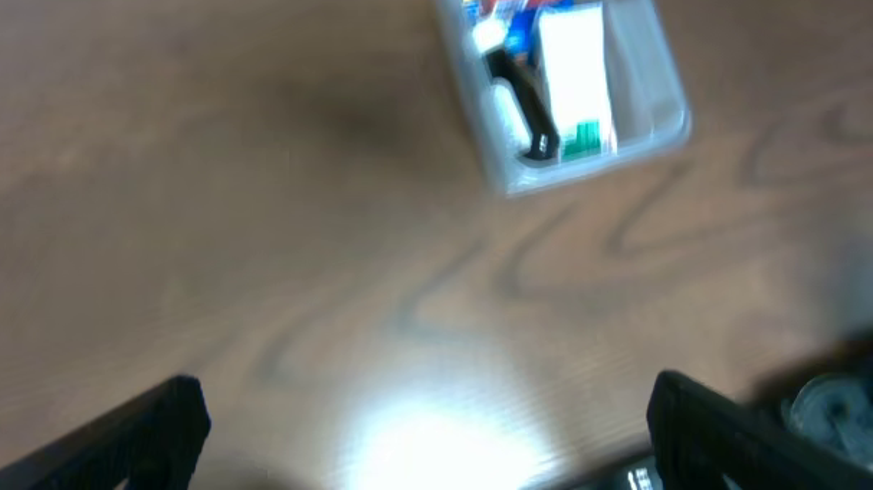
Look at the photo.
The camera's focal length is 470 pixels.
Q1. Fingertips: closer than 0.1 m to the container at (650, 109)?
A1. no

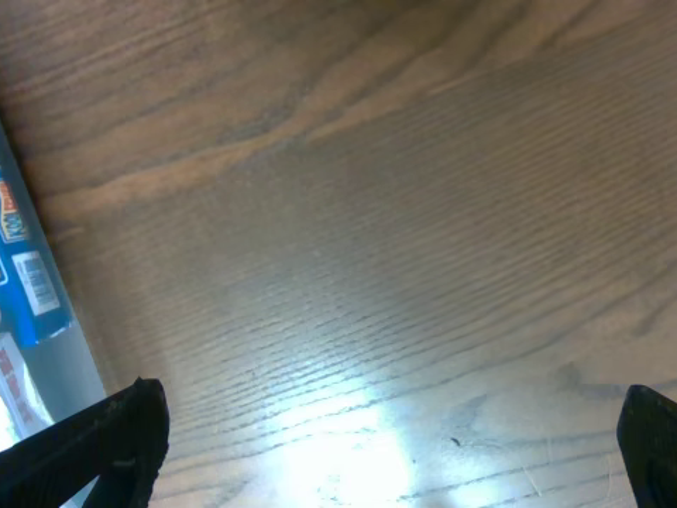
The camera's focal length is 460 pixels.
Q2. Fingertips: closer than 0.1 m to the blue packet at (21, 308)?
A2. no

